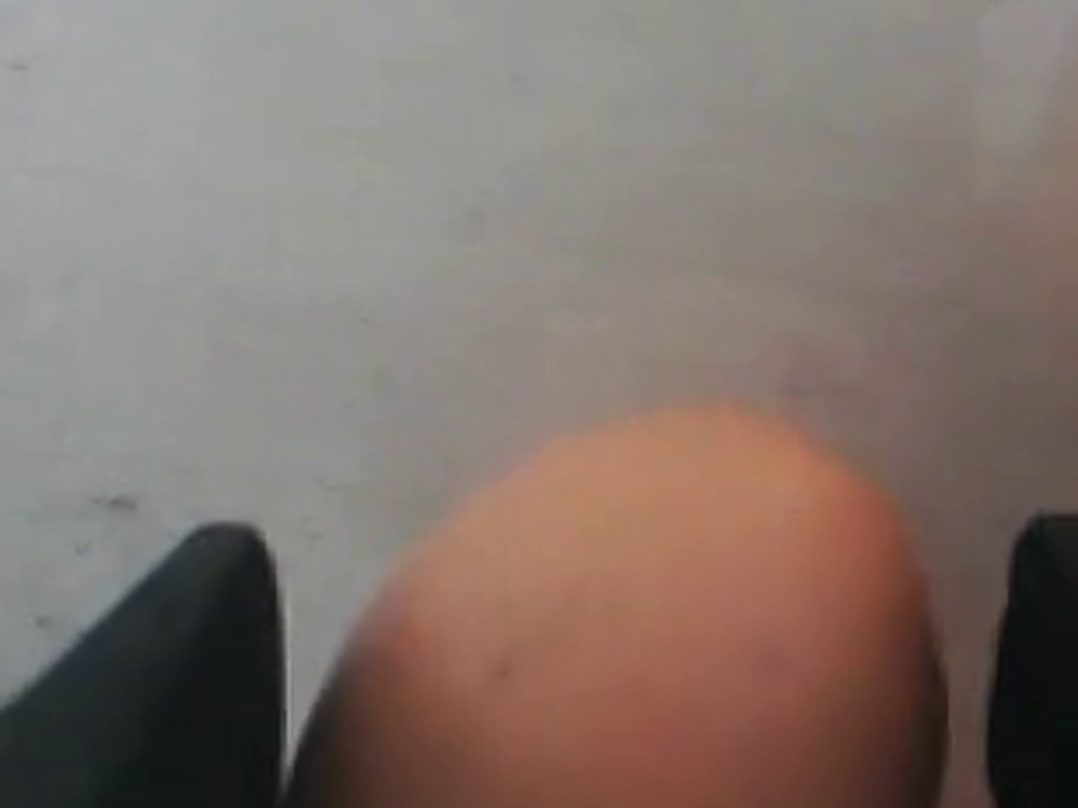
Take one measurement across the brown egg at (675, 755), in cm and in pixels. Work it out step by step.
Physical size: about 4.0 cm
Edge pixels: (299, 755), (939, 755)
Apparent size = 939 - 299 = 640 px
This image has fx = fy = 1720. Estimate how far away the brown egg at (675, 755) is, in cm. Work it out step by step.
Depth = focal length * physical size / apparent size = 1720 * 4.0 / 640 = 10.8 cm
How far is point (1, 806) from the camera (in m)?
0.081
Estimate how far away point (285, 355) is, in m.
0.147
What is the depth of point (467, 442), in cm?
14.6
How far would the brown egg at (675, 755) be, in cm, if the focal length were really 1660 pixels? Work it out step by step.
Depth = focal length * physical size / apparent size = 1660 * 4.0 / 640 = 10.4 cm
